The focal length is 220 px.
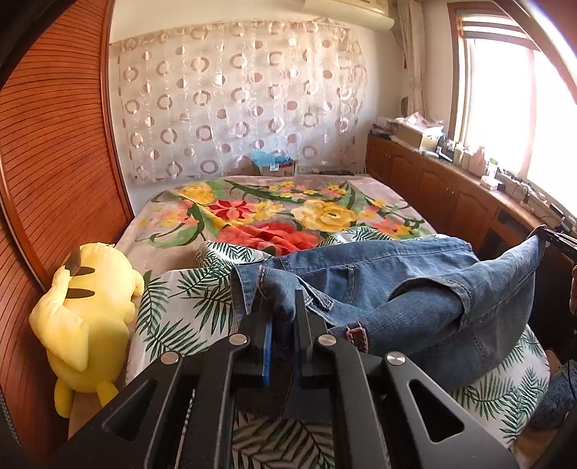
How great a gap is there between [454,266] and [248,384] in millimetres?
444

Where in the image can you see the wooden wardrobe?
(54, 163)

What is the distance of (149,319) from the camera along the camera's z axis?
0.842 ft

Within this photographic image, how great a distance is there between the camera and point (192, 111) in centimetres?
147.1

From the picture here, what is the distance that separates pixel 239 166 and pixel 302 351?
1.946 meters

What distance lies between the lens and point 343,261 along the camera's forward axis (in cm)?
33.5

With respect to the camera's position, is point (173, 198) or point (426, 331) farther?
point (173, 198)

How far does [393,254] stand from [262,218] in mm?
702

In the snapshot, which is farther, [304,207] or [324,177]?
[324,177]

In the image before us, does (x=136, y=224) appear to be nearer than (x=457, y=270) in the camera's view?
No

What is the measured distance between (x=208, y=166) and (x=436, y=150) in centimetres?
192.1

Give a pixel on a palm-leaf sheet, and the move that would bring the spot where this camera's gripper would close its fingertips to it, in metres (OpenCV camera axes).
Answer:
(180, 324), offset (-0.134, 0.075, 0.128)

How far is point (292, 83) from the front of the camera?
152.0 cm

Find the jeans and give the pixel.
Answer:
(534, 241)

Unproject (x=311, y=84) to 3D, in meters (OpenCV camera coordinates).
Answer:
(0.242, -1.327, 1.540)

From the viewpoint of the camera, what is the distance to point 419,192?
1.441 metres

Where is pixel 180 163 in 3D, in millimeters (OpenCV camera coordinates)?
(-884, -670, 1696)

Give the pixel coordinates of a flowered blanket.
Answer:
(288,213)

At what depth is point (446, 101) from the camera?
3.931ft

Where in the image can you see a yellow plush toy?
(86, 306)

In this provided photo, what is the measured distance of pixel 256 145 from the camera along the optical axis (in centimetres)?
179.2

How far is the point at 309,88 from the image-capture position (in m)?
1.559
